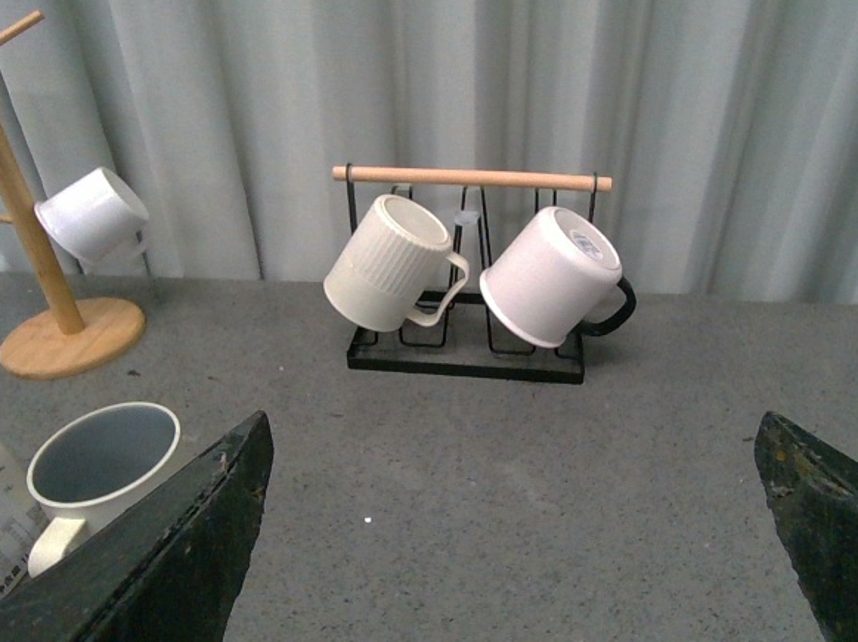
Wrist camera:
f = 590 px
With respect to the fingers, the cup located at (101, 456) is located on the left.
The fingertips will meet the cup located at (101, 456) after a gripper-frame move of 0.237 m to the left, 0.209 m down and 0.197 m forward.
